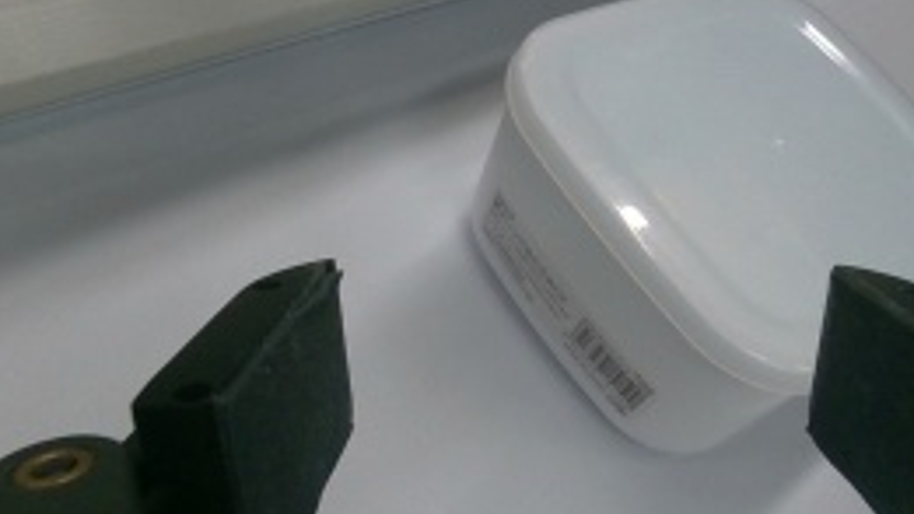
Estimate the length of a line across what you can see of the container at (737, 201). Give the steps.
True span ≈ 13.0 cm
Edge pixels: (523, 317), (870, 66)
Span in pixels = √((870 − 523)² + (317 − 66)²) = 428 px
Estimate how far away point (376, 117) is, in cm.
24.2
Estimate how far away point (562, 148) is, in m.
0.170
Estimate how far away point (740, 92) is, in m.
0.202
